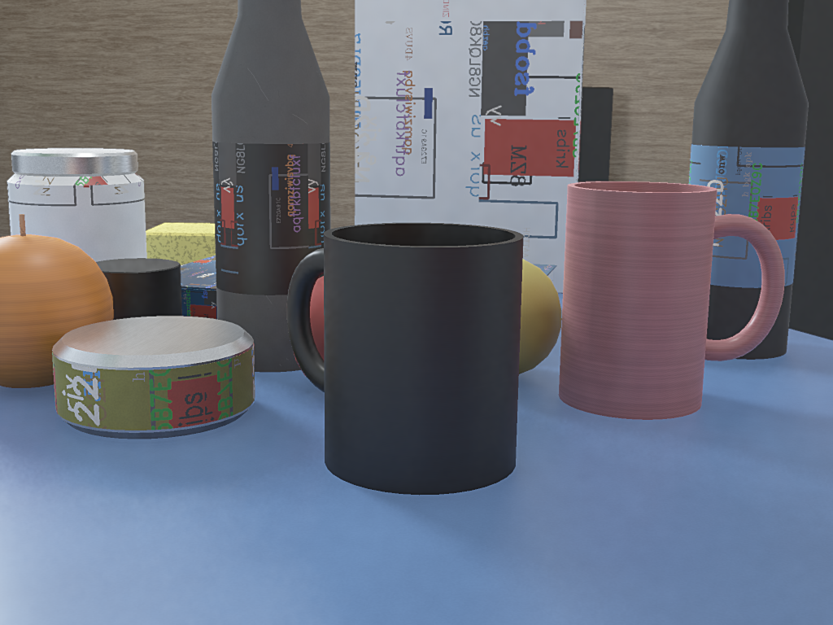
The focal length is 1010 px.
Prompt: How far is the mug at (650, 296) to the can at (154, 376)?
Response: 8.3 inches

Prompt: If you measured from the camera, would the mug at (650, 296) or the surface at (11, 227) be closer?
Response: The mug at (650, 296)

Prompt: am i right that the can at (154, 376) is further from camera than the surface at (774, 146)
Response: No

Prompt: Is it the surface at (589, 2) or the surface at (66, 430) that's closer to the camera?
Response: The surface at (66, 430)

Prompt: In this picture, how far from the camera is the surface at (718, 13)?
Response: 121.7 inches

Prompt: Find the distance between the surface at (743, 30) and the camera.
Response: 21.1 inches

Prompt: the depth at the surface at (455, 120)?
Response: 28.9 inches

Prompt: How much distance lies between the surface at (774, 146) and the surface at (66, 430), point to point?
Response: 14.9 inches

